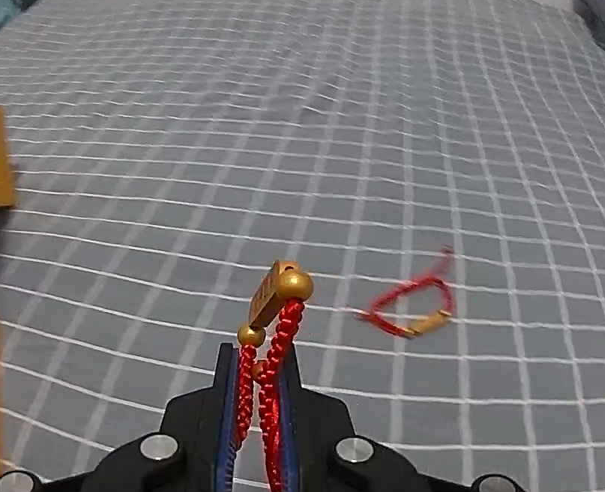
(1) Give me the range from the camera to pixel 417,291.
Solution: 37 cm
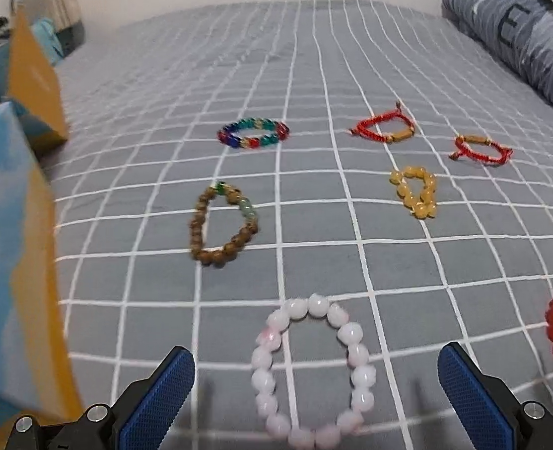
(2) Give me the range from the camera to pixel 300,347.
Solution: 15 cm
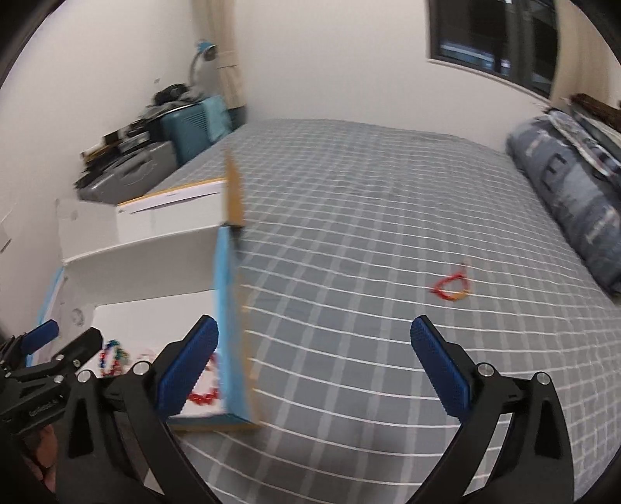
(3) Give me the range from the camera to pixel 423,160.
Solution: 80 cm
